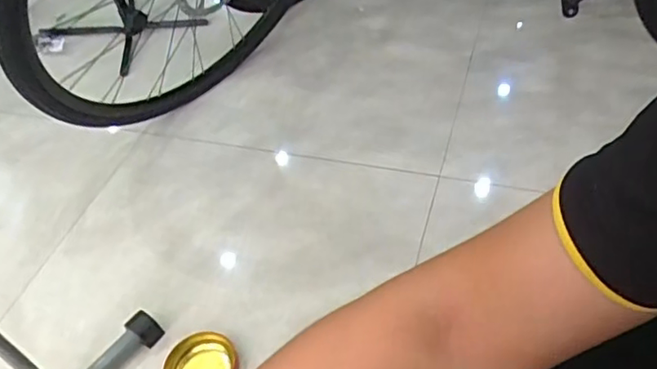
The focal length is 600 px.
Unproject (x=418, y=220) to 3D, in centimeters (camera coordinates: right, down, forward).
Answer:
(15.4, 6.2, 101.0)

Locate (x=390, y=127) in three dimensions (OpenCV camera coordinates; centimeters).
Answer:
(12.1, -11.0, 114.8)

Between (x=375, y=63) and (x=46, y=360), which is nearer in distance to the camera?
(x=46, y=360)

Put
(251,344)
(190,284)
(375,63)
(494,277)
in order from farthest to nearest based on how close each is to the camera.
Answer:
(375,63), (190,284), (251,344), (494,277)

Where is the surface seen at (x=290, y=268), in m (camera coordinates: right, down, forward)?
(-0.061, 0.135, 0.975)

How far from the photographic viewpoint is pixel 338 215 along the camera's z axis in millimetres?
1031

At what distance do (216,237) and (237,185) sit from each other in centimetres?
11.7

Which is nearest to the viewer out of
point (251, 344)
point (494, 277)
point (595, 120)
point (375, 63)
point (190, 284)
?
point (494, 277)

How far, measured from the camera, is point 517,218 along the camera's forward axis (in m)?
0.306

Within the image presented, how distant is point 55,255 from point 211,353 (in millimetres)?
372

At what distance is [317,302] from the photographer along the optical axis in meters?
0.930

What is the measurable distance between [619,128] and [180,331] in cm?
85.6

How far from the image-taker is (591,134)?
42.98 inches

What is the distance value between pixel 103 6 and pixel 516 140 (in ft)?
3.579

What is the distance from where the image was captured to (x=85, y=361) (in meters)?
0.891

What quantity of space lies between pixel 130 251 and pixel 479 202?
0.606 meters

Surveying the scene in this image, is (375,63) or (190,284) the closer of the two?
(190,284)

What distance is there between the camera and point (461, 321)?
0.303 meters

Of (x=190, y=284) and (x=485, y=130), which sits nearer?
(x=190, y=284)

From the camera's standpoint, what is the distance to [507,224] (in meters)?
0.310

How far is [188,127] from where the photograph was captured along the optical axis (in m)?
1.235

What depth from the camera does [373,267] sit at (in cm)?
97.0

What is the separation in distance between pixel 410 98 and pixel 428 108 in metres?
0.047
